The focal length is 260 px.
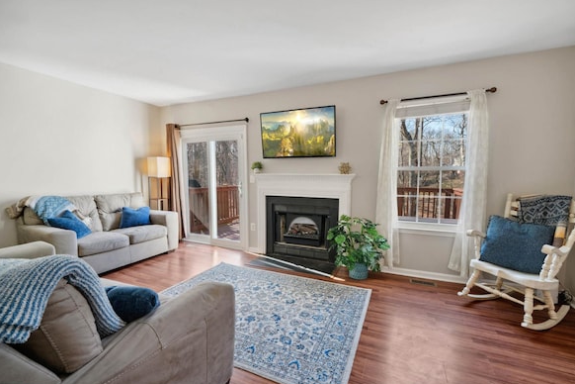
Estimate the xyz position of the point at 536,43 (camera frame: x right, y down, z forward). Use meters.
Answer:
(2.27, -1.35, 2.25)

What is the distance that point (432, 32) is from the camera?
2130mm

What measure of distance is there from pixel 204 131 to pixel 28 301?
3.87 meters

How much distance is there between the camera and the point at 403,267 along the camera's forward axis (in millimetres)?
3018

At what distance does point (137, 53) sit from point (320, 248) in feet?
9.98

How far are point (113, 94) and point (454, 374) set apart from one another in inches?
200

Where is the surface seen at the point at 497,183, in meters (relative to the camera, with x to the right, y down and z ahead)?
(2.19, -0.09, 2.57)

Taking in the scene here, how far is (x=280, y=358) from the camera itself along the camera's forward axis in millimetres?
1659

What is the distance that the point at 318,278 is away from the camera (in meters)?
2.96

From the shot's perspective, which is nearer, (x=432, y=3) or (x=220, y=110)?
(x=432, y=3)

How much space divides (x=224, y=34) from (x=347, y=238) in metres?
2.39

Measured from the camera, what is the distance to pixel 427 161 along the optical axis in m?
2.93

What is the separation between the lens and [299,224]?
12.2ft

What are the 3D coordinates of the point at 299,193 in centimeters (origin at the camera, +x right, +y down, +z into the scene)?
(18, 2, 357)

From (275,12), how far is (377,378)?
257 centimetres

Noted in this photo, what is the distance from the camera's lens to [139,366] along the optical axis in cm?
90

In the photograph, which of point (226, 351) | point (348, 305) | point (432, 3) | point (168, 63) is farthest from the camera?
point (168, 63)

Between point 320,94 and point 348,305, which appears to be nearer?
point 348,305

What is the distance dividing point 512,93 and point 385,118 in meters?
1.20

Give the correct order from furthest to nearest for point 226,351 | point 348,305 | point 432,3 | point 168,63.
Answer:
point 168,63
point 348,305
point 432,3
point 226,351

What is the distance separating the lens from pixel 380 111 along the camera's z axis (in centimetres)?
305

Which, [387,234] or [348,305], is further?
[387,234]

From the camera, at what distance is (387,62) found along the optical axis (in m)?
2.73
